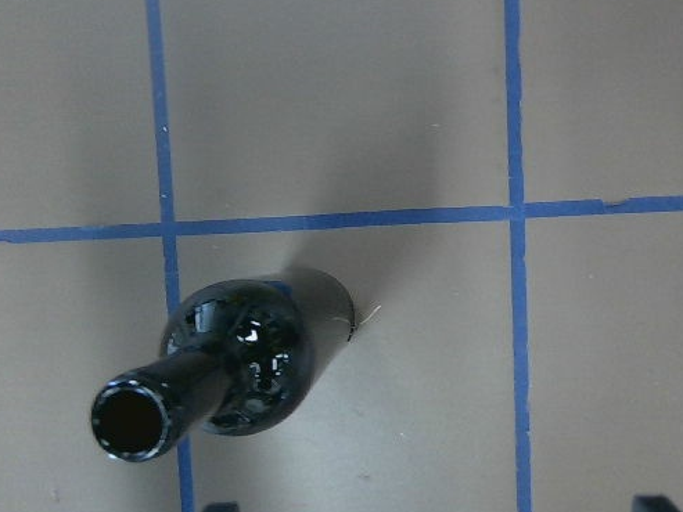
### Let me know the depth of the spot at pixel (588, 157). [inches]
15.9 in, roughly.

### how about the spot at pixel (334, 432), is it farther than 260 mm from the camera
Yes

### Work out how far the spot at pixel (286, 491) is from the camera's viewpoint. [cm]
Roughly 45.6 cm.

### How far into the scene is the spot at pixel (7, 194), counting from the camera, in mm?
Estimated at 484 mm.

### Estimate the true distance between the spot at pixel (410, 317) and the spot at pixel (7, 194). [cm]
Straight line: 30.5 cm.

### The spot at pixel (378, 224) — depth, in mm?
Its depth is about 433 mm.

